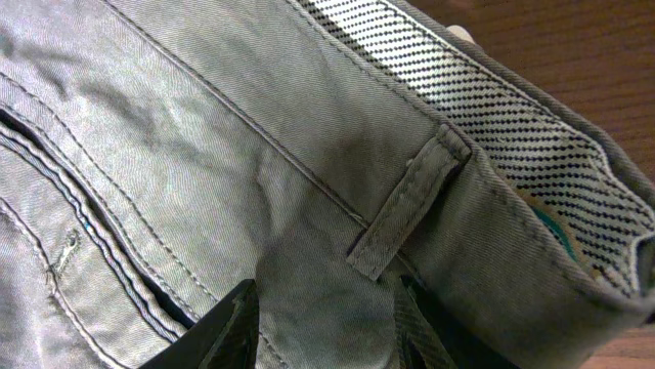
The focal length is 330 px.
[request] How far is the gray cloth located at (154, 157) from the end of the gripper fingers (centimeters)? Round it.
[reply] The straight-line distance between the gripper tips and the gray cloth located at (154, 157) is 9 centimeters.
